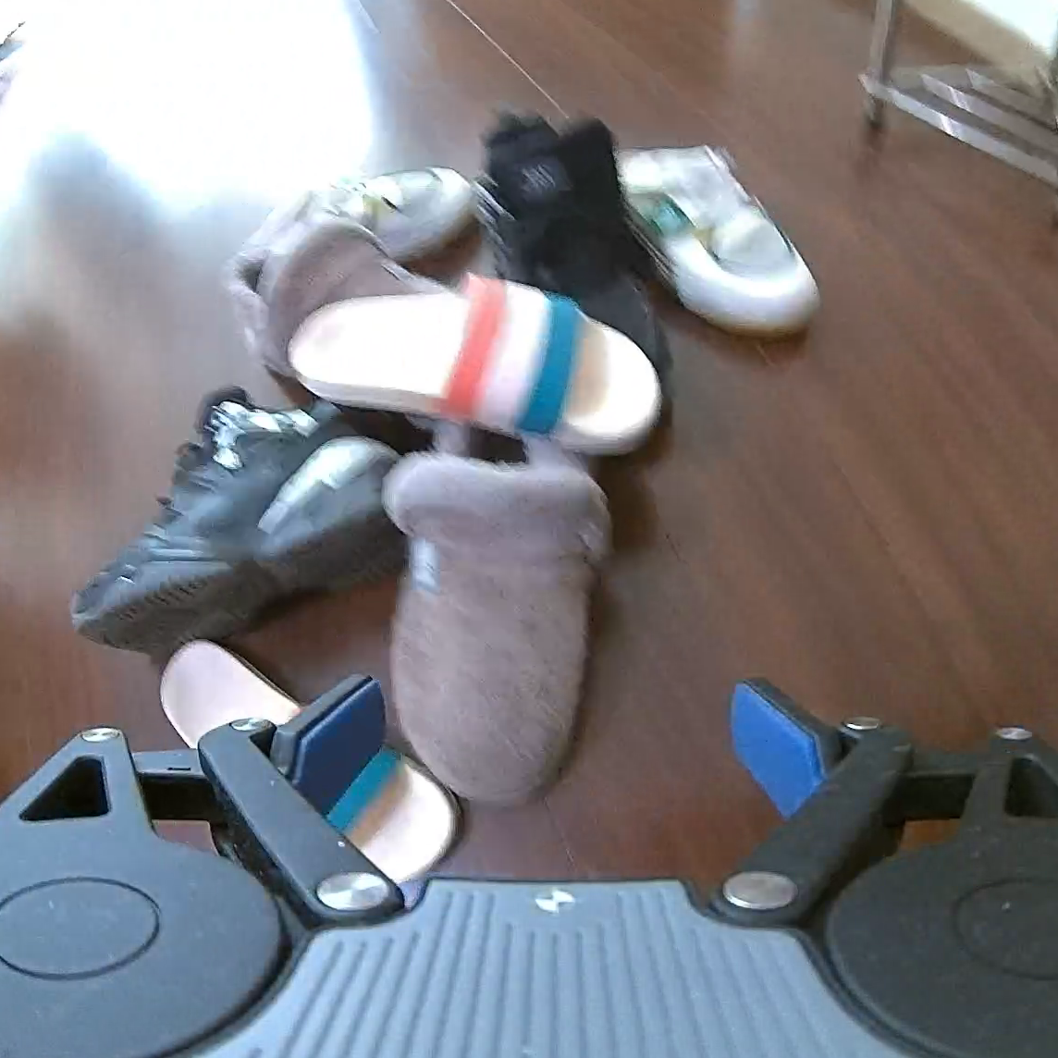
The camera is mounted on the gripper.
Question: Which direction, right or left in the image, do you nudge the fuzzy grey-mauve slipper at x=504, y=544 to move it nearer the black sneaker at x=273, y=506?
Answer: Left.

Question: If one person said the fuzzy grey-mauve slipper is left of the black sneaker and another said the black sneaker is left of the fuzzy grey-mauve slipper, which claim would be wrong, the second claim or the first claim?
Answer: The first claim.

